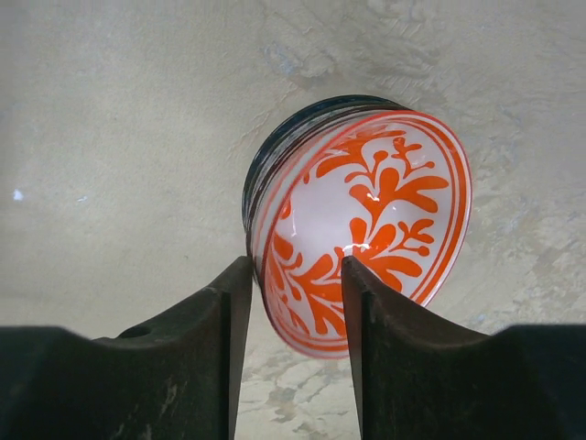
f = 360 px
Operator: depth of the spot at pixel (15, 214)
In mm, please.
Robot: 226 millimeters.
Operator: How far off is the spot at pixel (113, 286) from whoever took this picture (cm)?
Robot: 25.8 centimeters.
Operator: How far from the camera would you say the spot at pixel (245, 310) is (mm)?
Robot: 131 millimeters.
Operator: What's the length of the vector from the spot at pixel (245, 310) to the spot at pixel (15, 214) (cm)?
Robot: 19.1 centimeters.
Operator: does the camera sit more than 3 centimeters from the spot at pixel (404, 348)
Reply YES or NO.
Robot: YES.
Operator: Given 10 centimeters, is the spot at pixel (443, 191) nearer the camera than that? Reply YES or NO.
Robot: NO.
